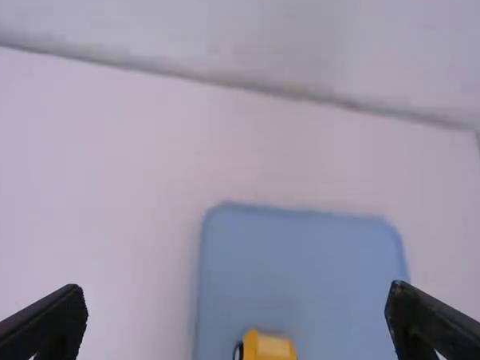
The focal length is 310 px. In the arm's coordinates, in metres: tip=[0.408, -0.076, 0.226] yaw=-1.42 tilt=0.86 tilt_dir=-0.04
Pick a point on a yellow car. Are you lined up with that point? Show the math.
Yellow car: pixel (261, 353)
Where the gripper would land, going straight down: (182, 310)
Gap right in the image: about 0.073 m
Gap up in the image: about -0.039 m
Image right, in the arm's axes = (cos(yaw), sin(yaw)) = (cos(-1.42), sin(-1.42)) = (0.150, -0.989)
Image up, in the arm's axes = (-sin(yaw), cos(yaw)) = (0.989, 0.150)
Move = gap right * image right + gap up * image up = 0.073 * (0.150, -0.989) + (-0.039) * (0.989, 0.150) = (-0.028, -0.078) m
New position = tip + move = (0.408, -0.076) + (-0.028, -0.078) = (0.380, -0.154) m
Distance to move = sqrt((-0.028)^2 + (-0.078)^2) = 0.083 m
Lined up (within 0.02 m)? 0.083 >= 0.02, so no
